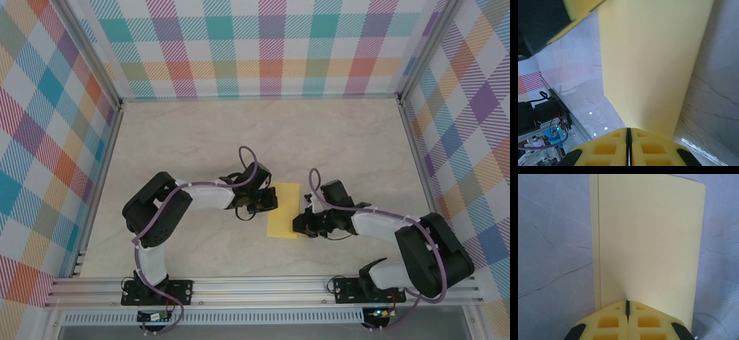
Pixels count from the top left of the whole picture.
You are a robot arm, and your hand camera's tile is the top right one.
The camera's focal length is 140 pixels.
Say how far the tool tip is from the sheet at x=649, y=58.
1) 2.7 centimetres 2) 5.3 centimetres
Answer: 2
